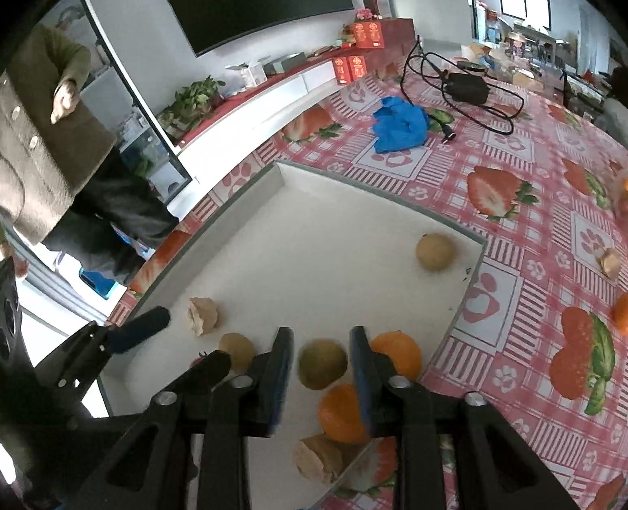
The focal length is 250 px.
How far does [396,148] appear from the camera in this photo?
0.846 ft

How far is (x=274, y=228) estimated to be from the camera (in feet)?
0.762

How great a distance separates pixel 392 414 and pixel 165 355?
202mm

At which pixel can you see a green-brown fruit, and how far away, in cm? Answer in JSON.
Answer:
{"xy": [322, 364], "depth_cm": 11.5}

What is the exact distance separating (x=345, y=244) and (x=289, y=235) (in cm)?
5.2

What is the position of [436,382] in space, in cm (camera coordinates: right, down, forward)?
(7.6, 7.9, 12.9)

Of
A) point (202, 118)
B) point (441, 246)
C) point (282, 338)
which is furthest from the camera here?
point (202, 118)

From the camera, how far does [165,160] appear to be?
119.8cm

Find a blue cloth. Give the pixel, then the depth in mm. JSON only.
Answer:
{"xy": [401, 123], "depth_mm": 275}

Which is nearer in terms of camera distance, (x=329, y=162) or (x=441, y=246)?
(x=441, y=246)

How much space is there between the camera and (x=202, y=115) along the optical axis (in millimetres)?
1302

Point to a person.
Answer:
[42, 125]

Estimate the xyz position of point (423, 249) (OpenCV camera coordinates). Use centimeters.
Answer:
(7.6, -0.5, 16.3)

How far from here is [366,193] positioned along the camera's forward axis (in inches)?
7.52

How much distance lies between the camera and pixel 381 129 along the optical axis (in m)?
0.270

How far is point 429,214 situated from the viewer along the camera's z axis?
0.163m

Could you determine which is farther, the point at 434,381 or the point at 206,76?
the point at 206,76

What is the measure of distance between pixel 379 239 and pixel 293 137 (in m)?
0.182

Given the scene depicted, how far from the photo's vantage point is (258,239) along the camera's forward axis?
229 mm

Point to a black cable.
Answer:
(466,89)

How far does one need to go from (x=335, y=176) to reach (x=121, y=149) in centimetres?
142.3
